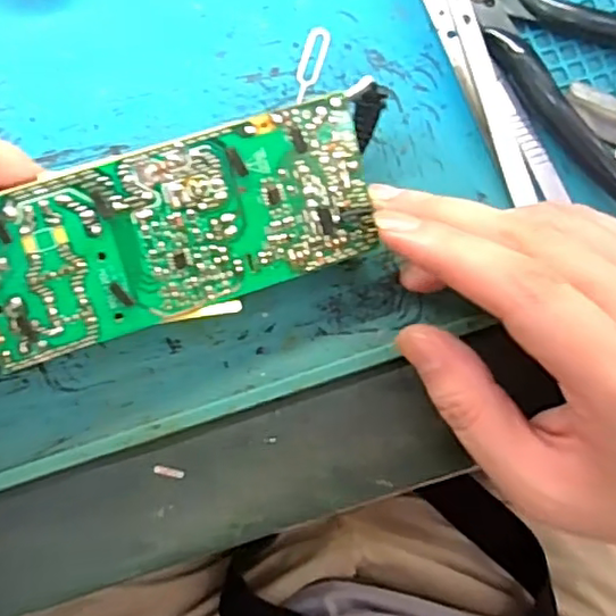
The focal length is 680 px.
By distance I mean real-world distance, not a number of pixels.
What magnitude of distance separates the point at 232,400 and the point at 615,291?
0.420 feet

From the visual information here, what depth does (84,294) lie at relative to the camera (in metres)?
0.21

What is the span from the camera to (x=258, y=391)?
0.832ft

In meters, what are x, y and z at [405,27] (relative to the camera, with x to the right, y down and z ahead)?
(0.039, -0.115, 0.271)

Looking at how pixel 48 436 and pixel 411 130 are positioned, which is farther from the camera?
pixel 411 130

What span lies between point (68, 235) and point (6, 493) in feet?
0.33

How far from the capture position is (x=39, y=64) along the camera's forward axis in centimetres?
24.7

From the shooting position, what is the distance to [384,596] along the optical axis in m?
0.45

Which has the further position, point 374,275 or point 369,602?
point 369,602

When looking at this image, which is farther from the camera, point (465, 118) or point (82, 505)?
point (465, 118)

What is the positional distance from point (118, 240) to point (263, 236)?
4.8cm

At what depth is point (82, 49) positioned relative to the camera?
0.820 ft

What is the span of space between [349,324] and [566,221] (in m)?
0.08

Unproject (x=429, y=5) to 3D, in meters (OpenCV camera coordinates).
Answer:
(0.049, -0.124, 0.271)

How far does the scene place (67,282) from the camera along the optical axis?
0.21 meters

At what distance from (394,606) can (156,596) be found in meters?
0.14

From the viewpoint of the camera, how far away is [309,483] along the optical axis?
257 millimetres

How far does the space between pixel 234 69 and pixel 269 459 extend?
148mm

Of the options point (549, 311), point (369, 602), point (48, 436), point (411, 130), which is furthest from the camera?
point (369, 602)

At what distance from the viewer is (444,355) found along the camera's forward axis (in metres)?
0.23

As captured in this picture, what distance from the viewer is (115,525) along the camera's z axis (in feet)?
0.81

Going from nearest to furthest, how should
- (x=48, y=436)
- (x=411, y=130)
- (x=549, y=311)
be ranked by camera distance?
(x=549, y=311) < (x=48, y=436) < (x=411, y=130)

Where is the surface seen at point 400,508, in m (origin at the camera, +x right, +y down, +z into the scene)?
(0.058, 0.130, 0.496)
